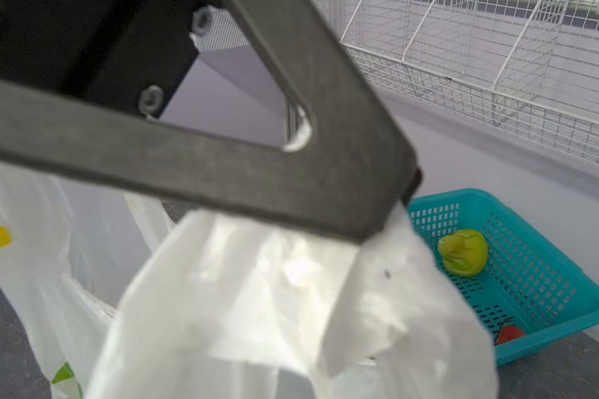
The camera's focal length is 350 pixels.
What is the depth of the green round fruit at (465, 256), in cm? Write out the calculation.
True size: about 7.4 cm
Edges: (457, 230), (473, 277)
Size in the image = sqrt((473 - 457)^2 + (277 - 230)^2) = 50 px
Depth = focal length * true size / size in the image = 350 * 7.4 / 50 = 51.8 cm
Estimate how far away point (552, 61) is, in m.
0.454
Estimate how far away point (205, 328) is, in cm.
5.5
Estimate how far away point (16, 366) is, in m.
0.450
